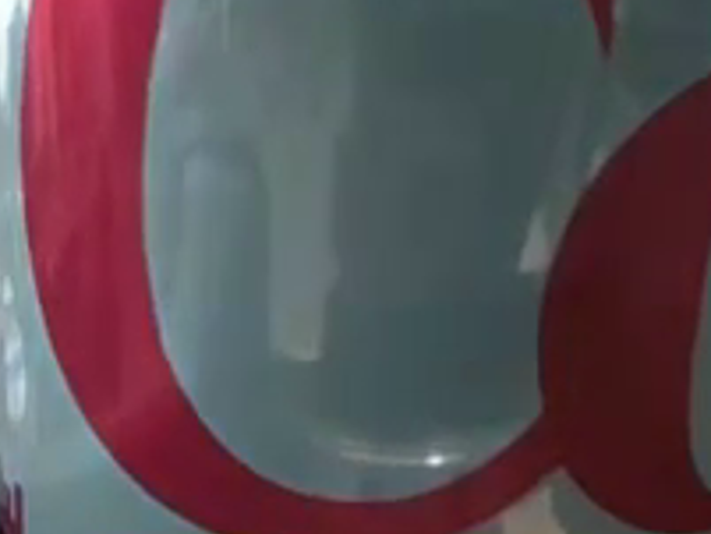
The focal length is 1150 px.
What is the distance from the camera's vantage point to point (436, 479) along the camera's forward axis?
2.76 inches

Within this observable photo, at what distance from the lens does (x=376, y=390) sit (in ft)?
0.223

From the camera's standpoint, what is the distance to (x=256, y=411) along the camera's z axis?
69mm

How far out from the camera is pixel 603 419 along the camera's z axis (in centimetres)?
7.1

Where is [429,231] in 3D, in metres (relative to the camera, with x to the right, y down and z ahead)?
(0.004, -0.002, 0.066)

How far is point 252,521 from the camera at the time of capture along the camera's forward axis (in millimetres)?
71

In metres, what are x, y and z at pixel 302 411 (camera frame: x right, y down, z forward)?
(-0.003, 0.009, 0.068)

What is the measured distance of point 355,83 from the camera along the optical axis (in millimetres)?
63

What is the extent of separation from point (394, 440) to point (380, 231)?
0.013 m

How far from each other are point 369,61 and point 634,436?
2.9 cm

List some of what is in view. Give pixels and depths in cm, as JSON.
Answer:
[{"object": "silver can", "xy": [415, 298], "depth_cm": 6.7}]

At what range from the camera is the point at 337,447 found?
0.069m

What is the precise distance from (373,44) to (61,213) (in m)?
0.022

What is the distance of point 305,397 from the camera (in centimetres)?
6.8
